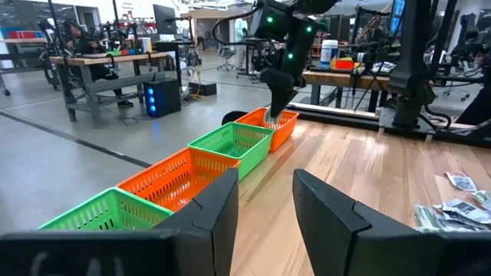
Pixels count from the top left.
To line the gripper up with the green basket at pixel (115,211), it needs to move 18 cm left.
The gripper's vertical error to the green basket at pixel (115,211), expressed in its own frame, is 14 cm down.
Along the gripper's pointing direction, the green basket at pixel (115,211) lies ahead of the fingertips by 17 cm.
